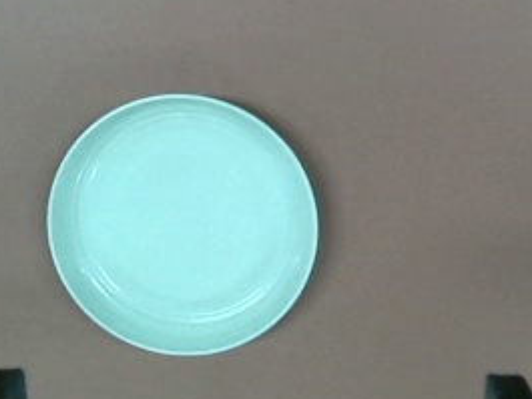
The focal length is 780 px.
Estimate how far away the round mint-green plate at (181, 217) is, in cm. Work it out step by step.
Actual size ≈ 19.6 cm
Edge pixels: (49, 224), (316, 224)
Apparent size = 316 − 49 = 267 px
Depth = focal length × actual size / apparent size = 780 × 19.6 / 267 = 57.3 cm
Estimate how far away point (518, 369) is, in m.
0.598
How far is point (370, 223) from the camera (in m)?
0.585
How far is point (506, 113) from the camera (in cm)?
56.8
